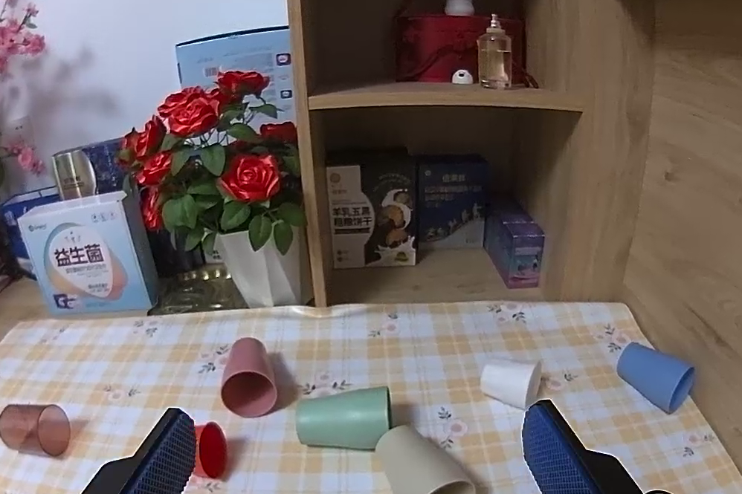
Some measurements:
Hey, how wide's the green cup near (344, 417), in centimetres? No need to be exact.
7 cm
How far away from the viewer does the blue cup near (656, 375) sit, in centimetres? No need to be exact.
51 cm
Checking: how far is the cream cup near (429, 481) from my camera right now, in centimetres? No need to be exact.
40 cm
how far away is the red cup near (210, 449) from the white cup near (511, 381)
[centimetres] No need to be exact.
37 cm
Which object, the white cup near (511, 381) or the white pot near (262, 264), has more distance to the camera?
The white pot
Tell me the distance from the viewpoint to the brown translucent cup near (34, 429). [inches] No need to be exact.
18 in
